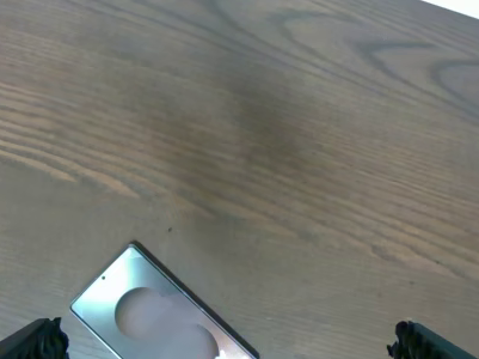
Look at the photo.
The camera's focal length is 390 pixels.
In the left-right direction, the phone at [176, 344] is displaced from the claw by 0.06 meters to the left.
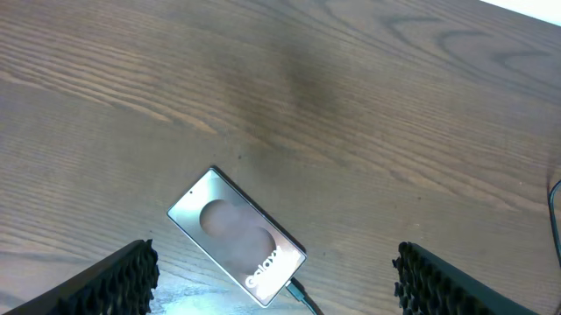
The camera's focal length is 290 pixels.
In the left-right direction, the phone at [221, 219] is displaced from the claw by 0.07 meters to the left.
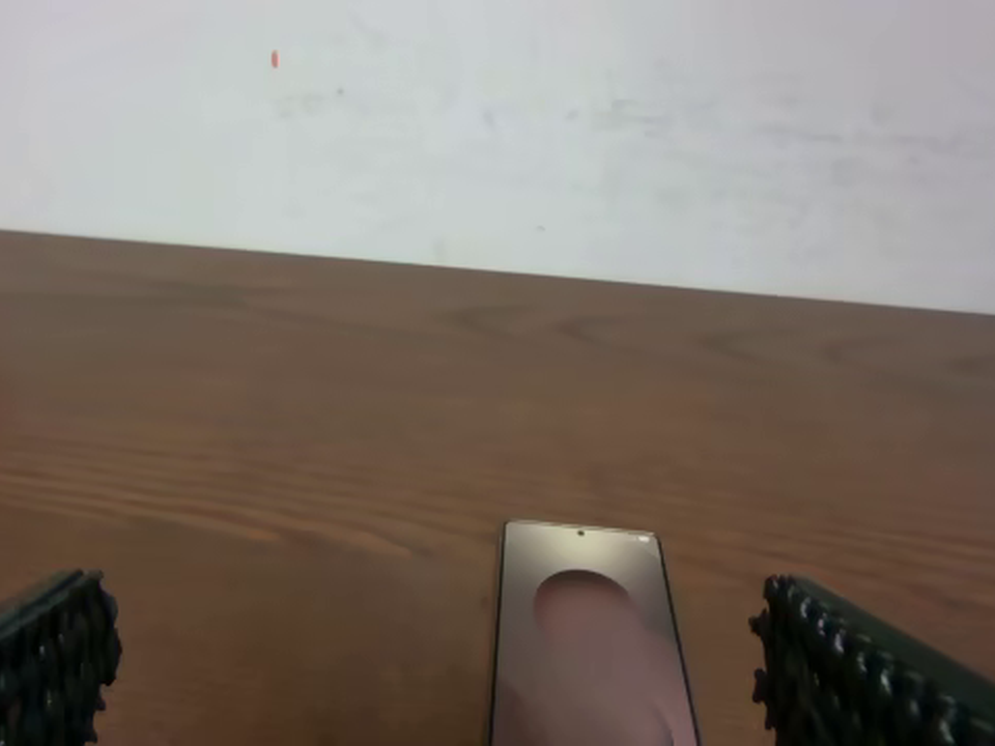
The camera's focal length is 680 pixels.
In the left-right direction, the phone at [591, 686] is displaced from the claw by 0.06 meters to the right.
